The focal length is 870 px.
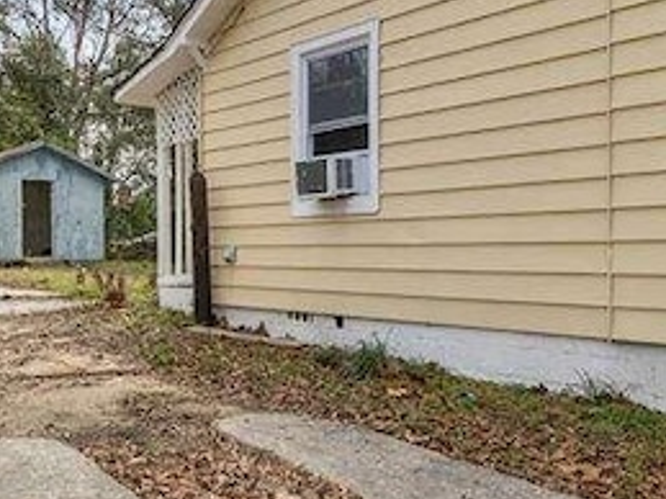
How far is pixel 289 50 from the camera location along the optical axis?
745 centimetres

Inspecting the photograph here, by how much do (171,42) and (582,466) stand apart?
625cm

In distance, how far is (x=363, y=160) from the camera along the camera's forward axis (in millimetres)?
6652

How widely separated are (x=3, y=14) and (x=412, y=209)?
80.3 ft

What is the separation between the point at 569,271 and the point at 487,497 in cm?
213

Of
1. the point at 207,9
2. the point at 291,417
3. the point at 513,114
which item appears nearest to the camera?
the point at 291,417

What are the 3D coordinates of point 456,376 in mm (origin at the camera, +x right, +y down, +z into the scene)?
(823, 855, 5801)

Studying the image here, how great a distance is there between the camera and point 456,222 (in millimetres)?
5915

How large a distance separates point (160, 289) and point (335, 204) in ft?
11.2

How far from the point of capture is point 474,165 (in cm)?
577

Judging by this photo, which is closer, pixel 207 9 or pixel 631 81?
pixel 631 81

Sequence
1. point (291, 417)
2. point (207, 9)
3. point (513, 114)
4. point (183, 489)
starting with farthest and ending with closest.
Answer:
point (207, 9) > point (513, 114) > point (291, 417) > point (183, 489)

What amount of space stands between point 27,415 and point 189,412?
850 millimetres

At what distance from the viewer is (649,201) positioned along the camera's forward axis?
4.76m

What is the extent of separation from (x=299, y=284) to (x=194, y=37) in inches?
109

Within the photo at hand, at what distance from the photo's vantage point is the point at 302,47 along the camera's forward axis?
731 centimetres

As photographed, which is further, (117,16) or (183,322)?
(117,16)

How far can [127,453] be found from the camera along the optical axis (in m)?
3.88

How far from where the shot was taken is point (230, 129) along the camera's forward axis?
818 cm

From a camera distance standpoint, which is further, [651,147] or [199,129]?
[199,129]

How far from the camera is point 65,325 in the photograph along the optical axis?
850 centimetres

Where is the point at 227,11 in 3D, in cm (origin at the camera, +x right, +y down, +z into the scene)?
(-99, -222, 818)

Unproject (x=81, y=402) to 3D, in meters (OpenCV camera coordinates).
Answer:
(-1.43, 0.87, 4.89)
